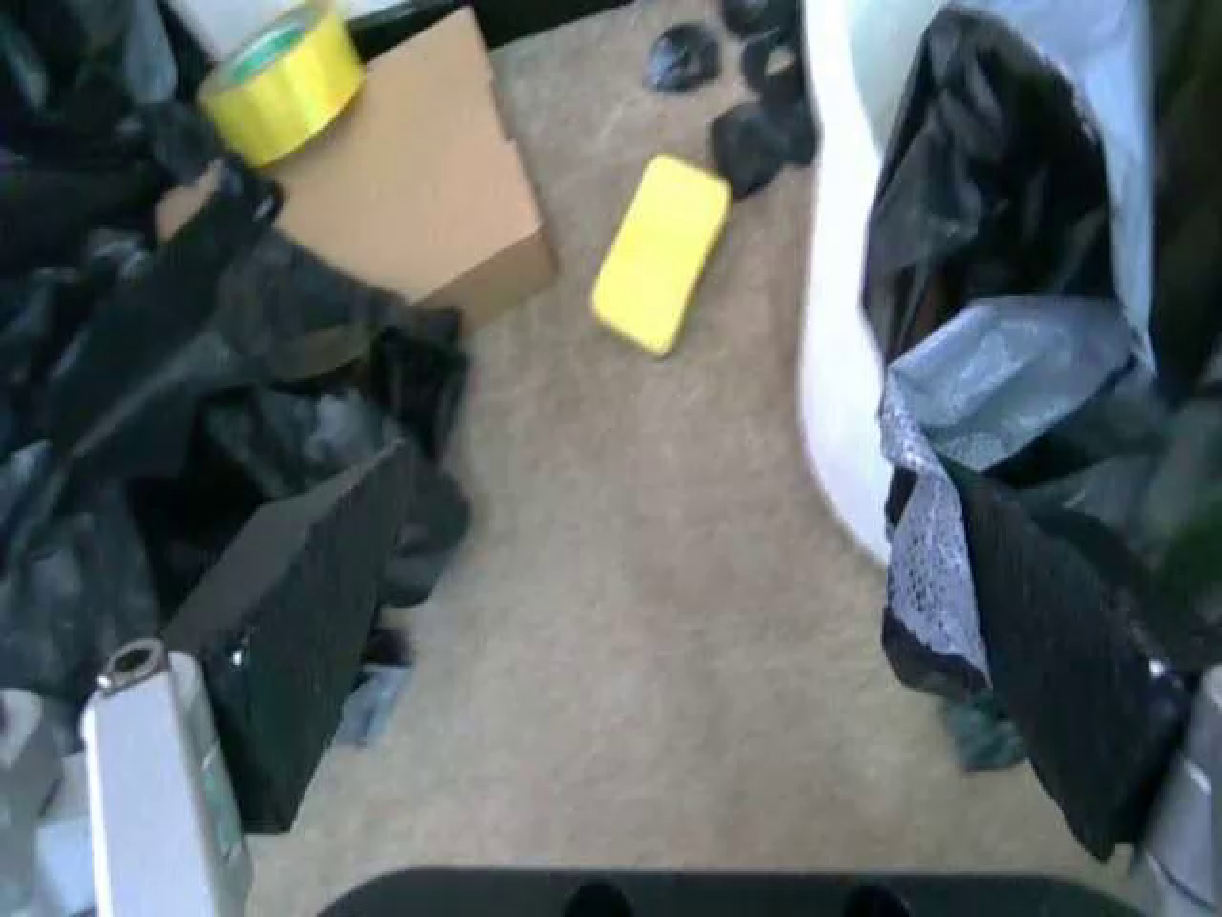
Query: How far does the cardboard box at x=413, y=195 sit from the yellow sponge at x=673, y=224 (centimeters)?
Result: 20.1 cm.
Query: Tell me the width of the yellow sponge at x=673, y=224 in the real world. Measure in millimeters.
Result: 67 mm.
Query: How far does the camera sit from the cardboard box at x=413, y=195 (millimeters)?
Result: 479 mm.
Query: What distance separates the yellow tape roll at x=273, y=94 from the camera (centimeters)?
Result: 46.1 cm.
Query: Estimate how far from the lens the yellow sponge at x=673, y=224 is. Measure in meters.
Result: 0.468 m.
